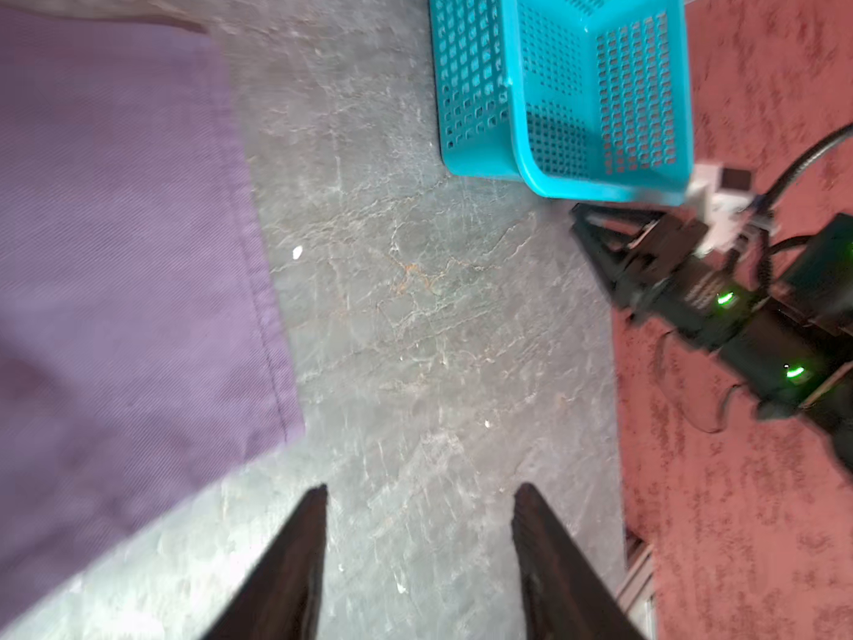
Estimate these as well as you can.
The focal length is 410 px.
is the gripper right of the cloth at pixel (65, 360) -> Yep
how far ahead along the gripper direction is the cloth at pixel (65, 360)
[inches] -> 3.5 in
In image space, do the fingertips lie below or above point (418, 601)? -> Above
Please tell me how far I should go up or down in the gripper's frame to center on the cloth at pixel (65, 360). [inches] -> Down: 1.2 in
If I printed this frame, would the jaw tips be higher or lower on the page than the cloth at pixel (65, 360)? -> Lower
